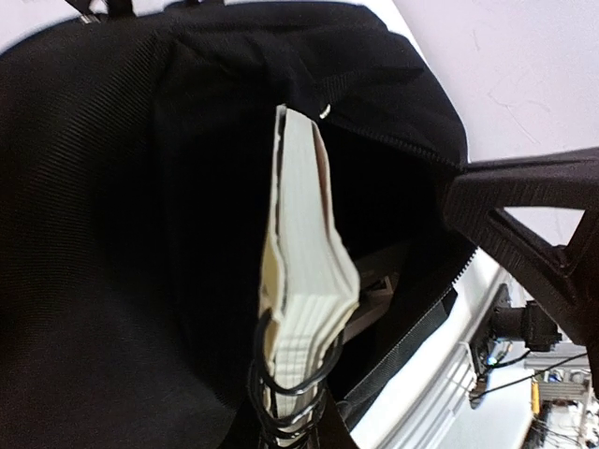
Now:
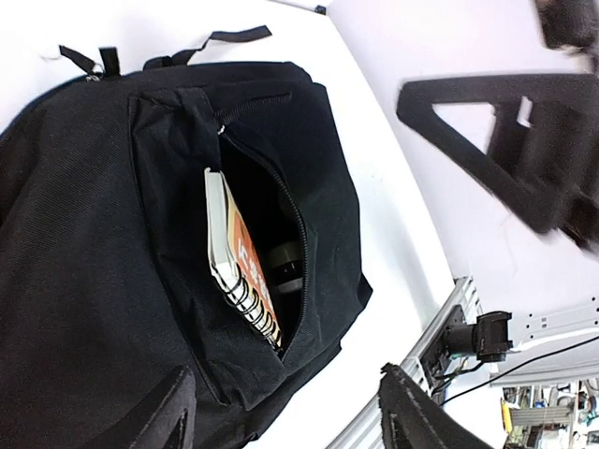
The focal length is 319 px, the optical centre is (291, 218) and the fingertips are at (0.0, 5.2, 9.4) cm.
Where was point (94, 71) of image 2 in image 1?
[93, 10]
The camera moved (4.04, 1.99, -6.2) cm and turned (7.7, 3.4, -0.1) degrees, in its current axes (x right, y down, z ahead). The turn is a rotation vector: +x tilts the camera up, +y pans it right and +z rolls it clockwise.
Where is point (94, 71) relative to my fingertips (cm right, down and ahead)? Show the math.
In image 1: (93, 10)
Lens distortion: too large to triangulate
Estimated depth ~ 16.2 cm
Right of the camera ~ -12.5 cm
Down from the camera ~ -9.4 cm
Offset = (right, down, depth) - fingertips = (-12.5, -9.4, 16.2) - (0.0, 5.2, 9.4) = (-12.5, -14.6, 6.8) cm
Between the fingers? no
